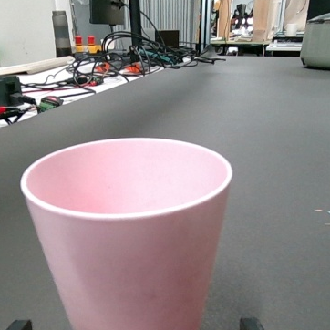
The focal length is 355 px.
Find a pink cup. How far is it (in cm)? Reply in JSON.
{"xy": [128, 251], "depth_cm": 10.4}
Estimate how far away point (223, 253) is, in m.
0.223
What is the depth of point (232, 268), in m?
0.209
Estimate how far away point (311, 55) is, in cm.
112.0
